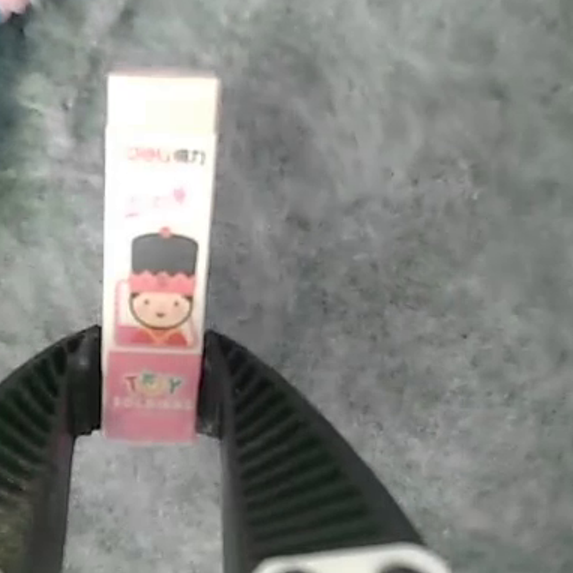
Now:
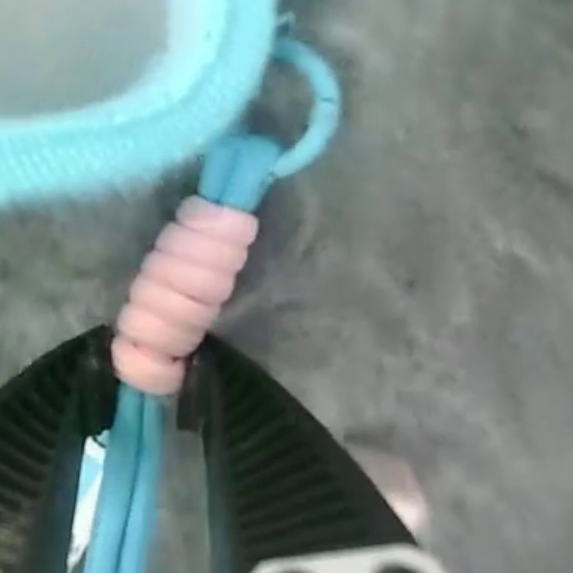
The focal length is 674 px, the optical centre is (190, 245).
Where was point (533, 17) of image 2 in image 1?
out of view
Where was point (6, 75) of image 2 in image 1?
out of view
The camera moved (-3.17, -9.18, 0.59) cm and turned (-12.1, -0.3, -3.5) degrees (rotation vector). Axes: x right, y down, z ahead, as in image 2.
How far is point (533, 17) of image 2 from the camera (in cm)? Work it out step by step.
Same point in image 1: out of view, so can't triangulate
Depth ≈ 10.9 cm
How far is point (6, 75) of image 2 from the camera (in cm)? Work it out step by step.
Same point in image 1: out of view, so can't triangulate
Depth ≈ 11.3 cm
